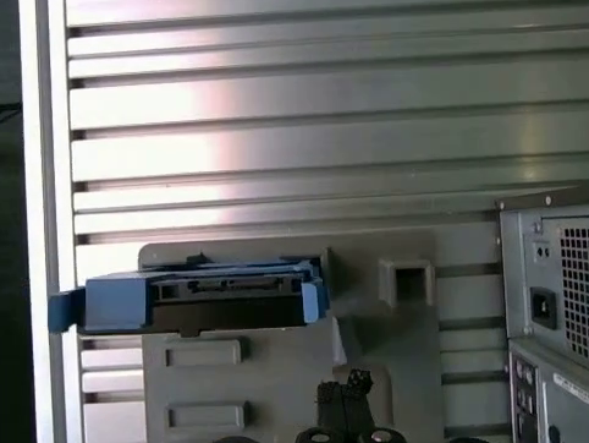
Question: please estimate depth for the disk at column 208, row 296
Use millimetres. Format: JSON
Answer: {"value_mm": 210}

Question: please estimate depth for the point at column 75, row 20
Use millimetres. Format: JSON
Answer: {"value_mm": 372}

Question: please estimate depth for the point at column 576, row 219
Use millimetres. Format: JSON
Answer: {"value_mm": 266}

